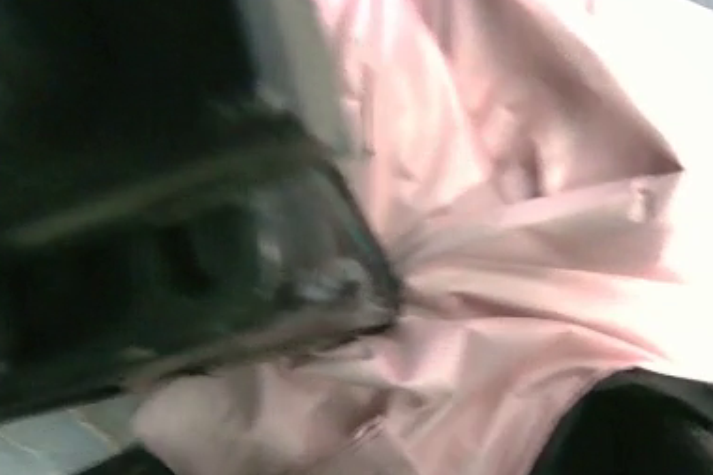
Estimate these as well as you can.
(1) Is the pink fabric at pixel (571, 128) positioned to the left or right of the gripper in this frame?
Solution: right
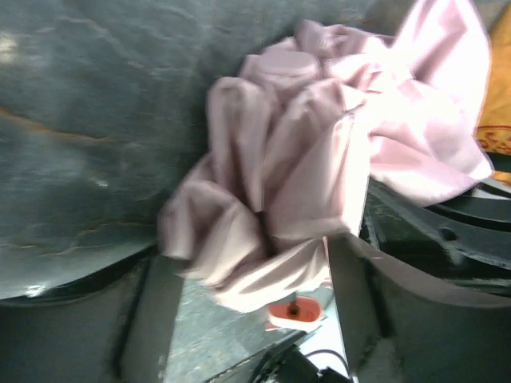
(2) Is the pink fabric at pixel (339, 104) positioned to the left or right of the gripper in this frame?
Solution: right
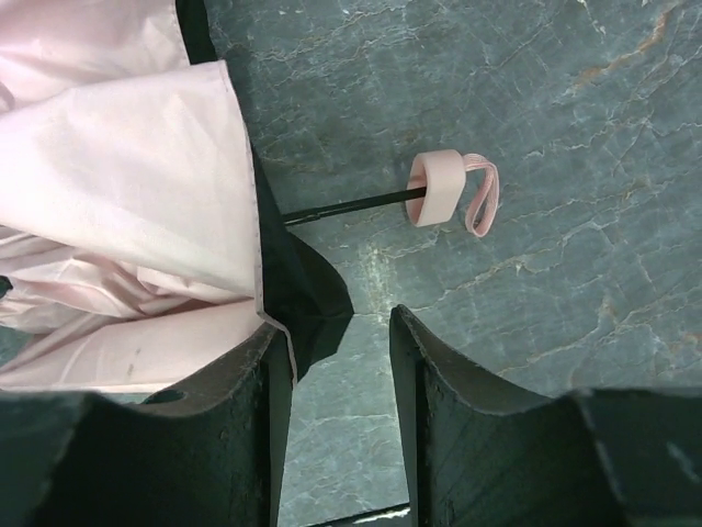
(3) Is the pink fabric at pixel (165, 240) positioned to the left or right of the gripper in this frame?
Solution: left
